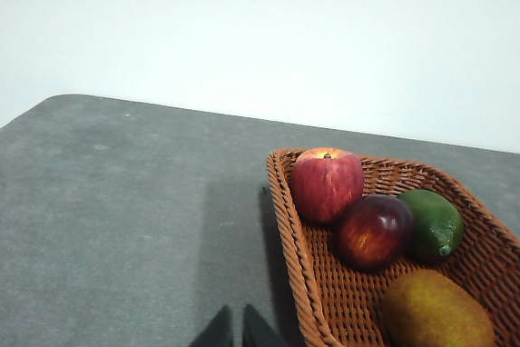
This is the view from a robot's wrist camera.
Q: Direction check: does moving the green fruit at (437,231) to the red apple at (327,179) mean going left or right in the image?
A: left
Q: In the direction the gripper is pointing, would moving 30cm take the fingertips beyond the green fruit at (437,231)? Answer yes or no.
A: yes
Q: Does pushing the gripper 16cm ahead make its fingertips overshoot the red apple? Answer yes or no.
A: no
